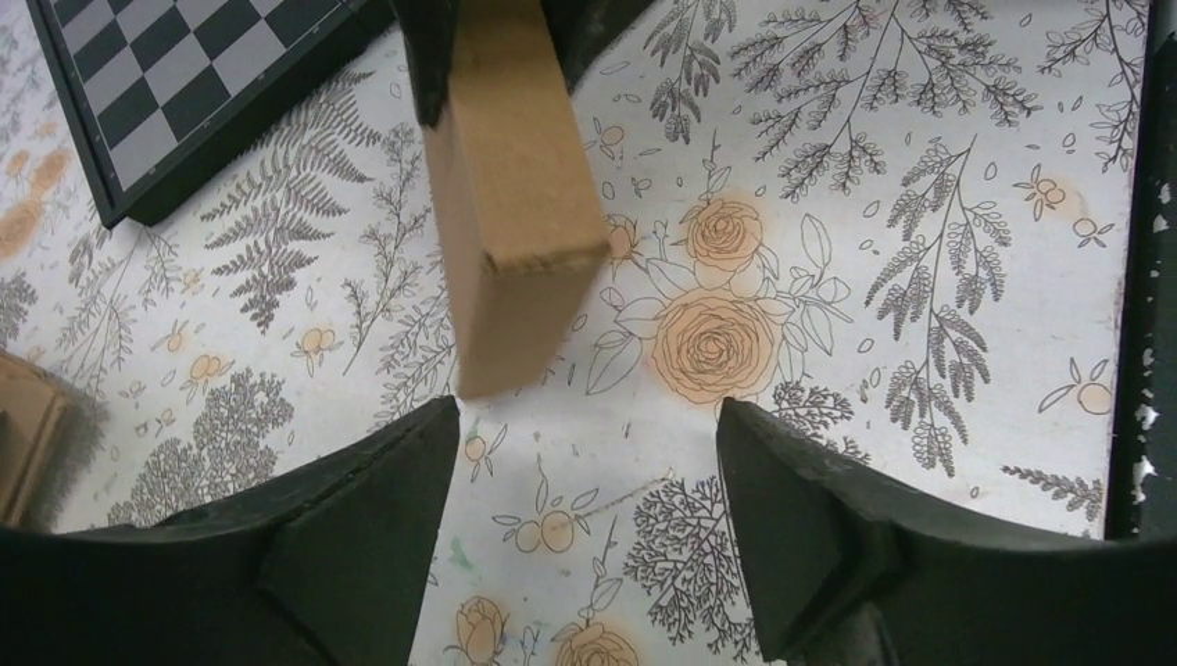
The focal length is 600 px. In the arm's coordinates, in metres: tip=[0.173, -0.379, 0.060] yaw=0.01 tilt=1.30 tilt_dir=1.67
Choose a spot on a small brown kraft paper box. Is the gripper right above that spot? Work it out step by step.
Small brown kraft paper box: at (521, 221)
Going straight down, the gripper lands at: (628, 455)
Gap right in the image ≈ 0.001 m
Gap up in the image ≈ 0.026 m
Image right, in the arm's axes = (cos(yaw), sin(yaw)) = (cos(0.01), sin(0.01)) = (1.000, 0.010)
Image up, in the arm's axes = (-sin(yaw), cos(yaw)) = (-0.010, 1.000)
Move = gap right · image right + gap up · image up = 0.001 · (1.000, 0.010) + 0.026 · (-0.010, 1.000) = (0.001, 0.026) m
New position = tip + move = (0.173, -0.379) + (0.001, 0.026) = (0.174, -0.353) m
Length of the move = √(0.001² + 0.026²) = 0.026 m
Lined up (within 0.02 m)? 0.026 ≥ 0.02, so no
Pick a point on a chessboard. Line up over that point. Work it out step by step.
Chessboard: at (182, 72)
Going straight down, the gripper lands at: (628, 455)
Gap right in the image ≈ -0.231 m
Gap up in the image ≈ 0.209 m
Image right, in the arm's axes = (cos(yaw), sin(yaw)) = (cos(0.01), sin(0.01)) = (1.000, 0.010)
Image up, in the arm's axes = (-sin(yaw), cos(yaw)) = (-0.010, 1.000)
Move = gap right · image right + gap up · image up = -0.231 · (1.000, 0.010) + 0.209 · (-0.010, 1.000) = (-0.233, 0.207) m
New position = tip + move = (0.173, -0.379) + (-0.233, 0.207) = (-0.060, -0.172) m
Length of the move = √((-0.233)² + 0.207²) = 0.312 m
Already lined up (within 0.02 m)? 0.312 ≥ 0.02, so no
